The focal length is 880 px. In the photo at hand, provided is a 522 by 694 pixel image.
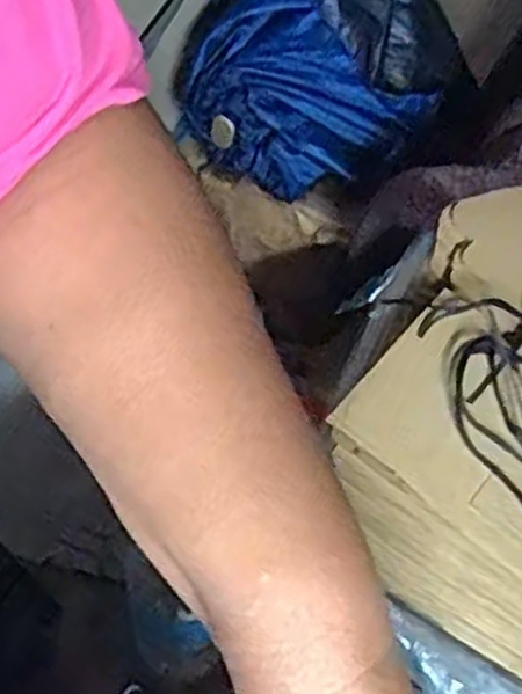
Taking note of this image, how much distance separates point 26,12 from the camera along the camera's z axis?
0.786 ft

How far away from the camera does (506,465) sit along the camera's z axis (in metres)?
0.345

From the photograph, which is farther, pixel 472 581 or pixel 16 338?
pixel 472 581

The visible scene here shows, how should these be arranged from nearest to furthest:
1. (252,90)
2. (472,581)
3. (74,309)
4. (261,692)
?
(261,692) → (74,309) → (472,581) → (252,90)

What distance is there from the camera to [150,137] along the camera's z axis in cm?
28.6

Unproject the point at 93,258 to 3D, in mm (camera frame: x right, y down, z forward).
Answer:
(-51, -27, 263)

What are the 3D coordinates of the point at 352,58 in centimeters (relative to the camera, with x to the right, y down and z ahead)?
(5.1, -16.2, 48.6)

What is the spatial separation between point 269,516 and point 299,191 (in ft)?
0.985

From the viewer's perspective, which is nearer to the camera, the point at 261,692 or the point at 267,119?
the point at 261,692

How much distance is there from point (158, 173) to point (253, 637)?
0.473 ft

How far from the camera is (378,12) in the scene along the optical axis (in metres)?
0.475

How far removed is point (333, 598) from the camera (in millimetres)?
232

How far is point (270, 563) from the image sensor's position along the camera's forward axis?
231mm

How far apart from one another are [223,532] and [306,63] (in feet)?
1.062

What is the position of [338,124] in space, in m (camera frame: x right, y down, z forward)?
(0.043, -0.125, 0.490)

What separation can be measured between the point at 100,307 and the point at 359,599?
0.109 m

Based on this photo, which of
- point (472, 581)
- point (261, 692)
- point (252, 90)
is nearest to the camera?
point (261, 692)

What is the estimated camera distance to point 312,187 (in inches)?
19.65

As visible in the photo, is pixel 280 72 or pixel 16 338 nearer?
pixel 16 338

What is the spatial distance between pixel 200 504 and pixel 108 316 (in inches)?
2.40

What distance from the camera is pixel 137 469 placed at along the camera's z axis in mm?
251

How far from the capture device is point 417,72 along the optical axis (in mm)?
491

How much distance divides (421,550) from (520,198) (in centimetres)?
15.9
